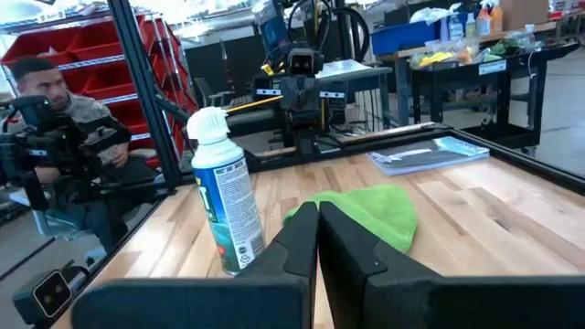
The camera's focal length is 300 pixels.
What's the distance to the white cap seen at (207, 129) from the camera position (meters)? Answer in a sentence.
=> From where the picture was taken, the white cap seen at (207, 129) is about 0.353 m away.
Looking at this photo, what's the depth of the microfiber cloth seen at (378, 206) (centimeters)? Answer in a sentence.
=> Relative to the camera, the microfiber cloth seen at (378, 206) sits at a depth of 42.0 cm.
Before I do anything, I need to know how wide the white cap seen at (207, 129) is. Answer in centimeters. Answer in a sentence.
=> The estimated width of the white cap seen at (207, 129) is 4.5 cm.
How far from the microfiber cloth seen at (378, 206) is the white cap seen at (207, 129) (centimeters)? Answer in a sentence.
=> distance from the white cap seen at (207, 129) to the microfiber cloth seen at (378, 206) is roughly 25.4 cm
